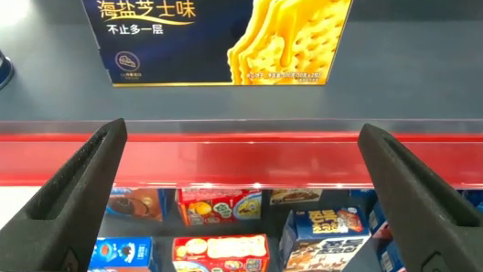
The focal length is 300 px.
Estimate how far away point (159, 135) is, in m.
0.206
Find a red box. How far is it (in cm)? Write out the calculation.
Location: (213, 256)
Opposite edges: (172, 259), (268, 255)
Size in pixels = √((268 − 172)² + (259 − 255)²) = 96 px
Real size ≈ 14.7 cm
Depth = focal length × real size / size in pixels = 300 × 14.7 / 96 = 45.9 cm
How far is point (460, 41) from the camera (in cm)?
25.1
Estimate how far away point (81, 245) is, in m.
0.086
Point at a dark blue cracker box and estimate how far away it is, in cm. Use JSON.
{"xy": [125, 256], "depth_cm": 45.7}
